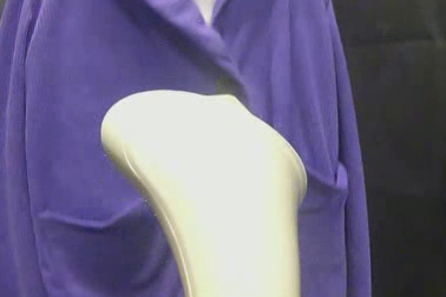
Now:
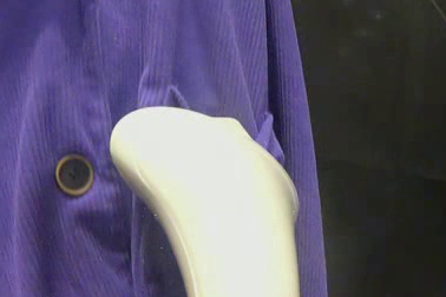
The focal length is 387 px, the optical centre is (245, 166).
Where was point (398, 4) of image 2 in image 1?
[428, 60]
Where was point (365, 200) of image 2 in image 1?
[401, 219]
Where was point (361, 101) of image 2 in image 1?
[399, 140]
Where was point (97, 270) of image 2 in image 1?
hidden
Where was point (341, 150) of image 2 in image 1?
[383, 178]
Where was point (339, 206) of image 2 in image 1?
[380, 224]
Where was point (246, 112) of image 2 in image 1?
[322, 164]
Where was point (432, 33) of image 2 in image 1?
out of view
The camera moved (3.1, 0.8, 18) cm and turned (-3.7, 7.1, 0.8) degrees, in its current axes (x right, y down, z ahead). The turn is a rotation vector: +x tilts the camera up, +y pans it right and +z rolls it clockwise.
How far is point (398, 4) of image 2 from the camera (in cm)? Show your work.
Match in image 1: (428, 60)
Lens distortion: too large to triangulate
Depth by eye: about 56.6 cm
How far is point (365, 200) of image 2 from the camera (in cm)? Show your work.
Match in image 1: (401, 219)
Lens distortion: too large to triangulate
Depth by eye: about 65.7 cm
